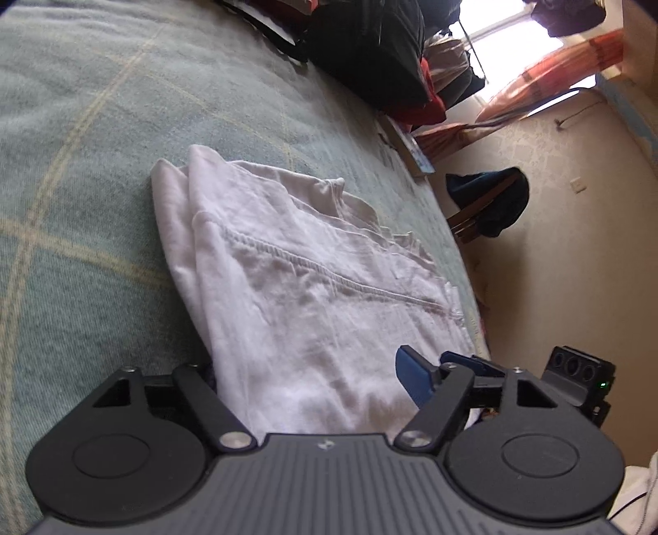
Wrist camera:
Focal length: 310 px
From where the camera stands, is the spot at (269, 229) or the spot at (144, 403) closer?
[1] the spot at (269, 229)
[2] the spot at (144, 403)
-> 2
depth check: the spot at (138, 251) beyond the spot at (230, 71)?
[1] No
[2] Yes
-> 1
Is the spot at (559, 122) more than 30 inches from where the picture was taken?
[1] No
[2] Yes
-> 2
